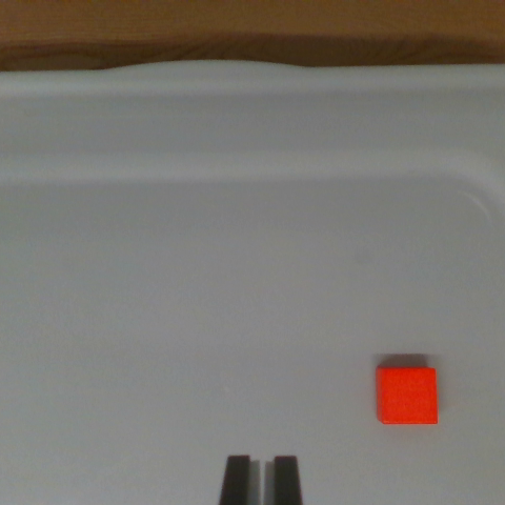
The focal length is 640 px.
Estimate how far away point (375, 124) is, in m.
0.524
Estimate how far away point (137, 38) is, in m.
0.560
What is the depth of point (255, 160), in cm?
54.5
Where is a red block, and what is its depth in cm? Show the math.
Pixel: (405, 389)
Endpoints: (377, 395), (437, 395)
Apparent span = 437 - 377 = 60 px
Physical span ≈ 4.8 cm
Depth = focal length × physical span / apparent span = 640 × 4.8 / 60 = 51.2 cm
